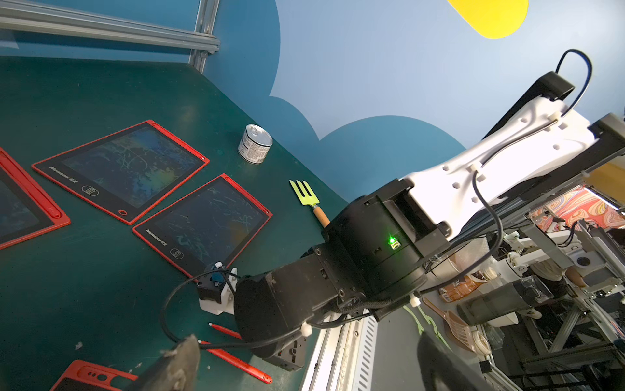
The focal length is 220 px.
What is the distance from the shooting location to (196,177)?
441 millimetres

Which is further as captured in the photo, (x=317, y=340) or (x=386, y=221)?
(x=317, y=340)

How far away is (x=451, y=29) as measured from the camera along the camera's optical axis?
1.638 ft

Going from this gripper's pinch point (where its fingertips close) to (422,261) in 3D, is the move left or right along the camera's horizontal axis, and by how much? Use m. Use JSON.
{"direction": "right", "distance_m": 0.091}

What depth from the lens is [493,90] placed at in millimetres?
530

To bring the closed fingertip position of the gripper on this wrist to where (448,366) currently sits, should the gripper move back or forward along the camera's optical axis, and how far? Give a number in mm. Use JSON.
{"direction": "back", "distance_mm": 22}

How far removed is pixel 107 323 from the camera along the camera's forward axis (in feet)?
0.832

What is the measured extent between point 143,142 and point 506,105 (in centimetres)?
81.9

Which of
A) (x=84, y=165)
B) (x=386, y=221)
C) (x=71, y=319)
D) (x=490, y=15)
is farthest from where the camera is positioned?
(x=490, y=15)

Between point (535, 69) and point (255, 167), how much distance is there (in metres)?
0.678

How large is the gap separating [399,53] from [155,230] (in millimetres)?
647

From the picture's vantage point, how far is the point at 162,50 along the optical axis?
1.932 feet

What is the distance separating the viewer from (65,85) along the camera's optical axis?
1.306 ft

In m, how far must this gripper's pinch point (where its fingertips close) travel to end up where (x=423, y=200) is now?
0.153

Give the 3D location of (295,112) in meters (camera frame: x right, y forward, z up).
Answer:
(-0.042, 0.681, 0.288)

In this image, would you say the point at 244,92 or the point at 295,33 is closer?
the point at 295,33

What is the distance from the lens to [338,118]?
25.83 inches

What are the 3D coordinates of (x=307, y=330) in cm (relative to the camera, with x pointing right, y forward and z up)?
(-0.1, 16.1, -8.2)

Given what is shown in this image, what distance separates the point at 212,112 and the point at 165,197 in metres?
0.310

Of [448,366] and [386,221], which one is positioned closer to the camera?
[448,366]

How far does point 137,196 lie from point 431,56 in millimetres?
688

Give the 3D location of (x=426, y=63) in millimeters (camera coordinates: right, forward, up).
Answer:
(292, 541, 344)

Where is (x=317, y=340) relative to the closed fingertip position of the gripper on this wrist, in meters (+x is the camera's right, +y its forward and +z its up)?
(0.016, 0.293, -0.162)

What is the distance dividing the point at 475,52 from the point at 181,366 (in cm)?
72.7

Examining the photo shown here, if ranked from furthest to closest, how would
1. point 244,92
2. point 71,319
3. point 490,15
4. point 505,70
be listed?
point 244,92 > point 505,70 > point 490,15 > point 71,319

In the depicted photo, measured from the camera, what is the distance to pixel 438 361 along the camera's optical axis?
79 millimetres

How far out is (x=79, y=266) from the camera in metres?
0.268
